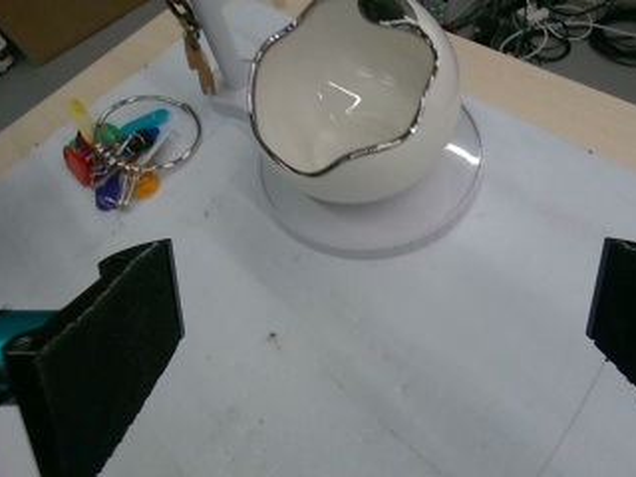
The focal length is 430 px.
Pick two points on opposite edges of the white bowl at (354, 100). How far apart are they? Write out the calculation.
Real size ≈ 13.3 cm
Edges: (249, 101), (460, 101)
Size in the image = 460 - 249 = 211 px
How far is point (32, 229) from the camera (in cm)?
35.1
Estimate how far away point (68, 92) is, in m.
0.462
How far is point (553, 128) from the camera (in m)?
0.349
